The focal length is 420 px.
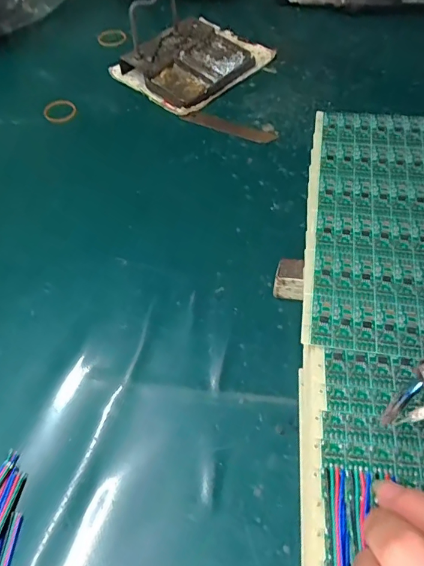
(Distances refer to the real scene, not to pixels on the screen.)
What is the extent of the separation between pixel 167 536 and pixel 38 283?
0.199 m

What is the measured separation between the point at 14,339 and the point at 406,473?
25.9 cm

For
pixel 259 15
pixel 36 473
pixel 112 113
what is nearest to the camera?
pixel 36 473

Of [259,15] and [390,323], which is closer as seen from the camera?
[390,323]

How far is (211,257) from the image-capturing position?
33.1 centimetres

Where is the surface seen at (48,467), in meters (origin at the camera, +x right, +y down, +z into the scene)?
(-0.098, 0.110, 0.250)

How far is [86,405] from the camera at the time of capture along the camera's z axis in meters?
0.269

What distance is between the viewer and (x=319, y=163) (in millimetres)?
304

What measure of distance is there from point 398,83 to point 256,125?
0.562 feet

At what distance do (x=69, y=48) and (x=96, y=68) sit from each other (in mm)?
74

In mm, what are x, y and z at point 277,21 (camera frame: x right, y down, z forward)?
(82, -327, 525)

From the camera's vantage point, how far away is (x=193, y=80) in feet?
1.457

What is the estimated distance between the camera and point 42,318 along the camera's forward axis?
0.306 metres

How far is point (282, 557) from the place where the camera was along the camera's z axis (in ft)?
0.727

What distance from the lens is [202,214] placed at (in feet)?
1.187

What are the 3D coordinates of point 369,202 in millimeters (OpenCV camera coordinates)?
(107, -54, 285)

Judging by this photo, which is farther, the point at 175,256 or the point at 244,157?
the point at 244,157

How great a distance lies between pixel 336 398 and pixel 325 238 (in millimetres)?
103

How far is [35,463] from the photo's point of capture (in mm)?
251

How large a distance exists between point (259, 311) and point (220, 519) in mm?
135

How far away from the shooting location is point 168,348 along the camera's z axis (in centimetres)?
29.0

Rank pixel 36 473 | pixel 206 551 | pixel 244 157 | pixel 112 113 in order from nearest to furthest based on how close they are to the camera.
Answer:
pixel 206 551 < pixel 36 473 < pixel 244 157 < pixel 112 113

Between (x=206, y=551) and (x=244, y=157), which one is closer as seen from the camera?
(x=206, y=551)
